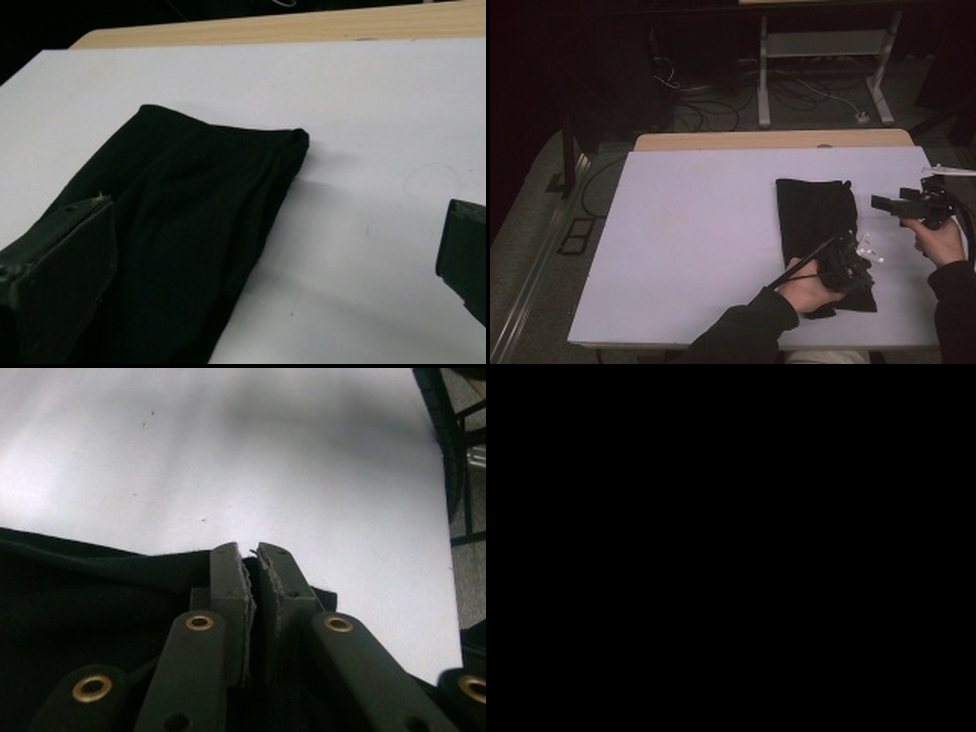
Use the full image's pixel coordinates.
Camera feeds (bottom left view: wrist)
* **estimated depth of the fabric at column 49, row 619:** 3.9in.
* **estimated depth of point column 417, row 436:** 7.9in.
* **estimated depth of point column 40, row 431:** 6.7in.
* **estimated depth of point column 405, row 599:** 6.1in.
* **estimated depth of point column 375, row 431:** 7.8in.
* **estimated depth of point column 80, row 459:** 6.5in.
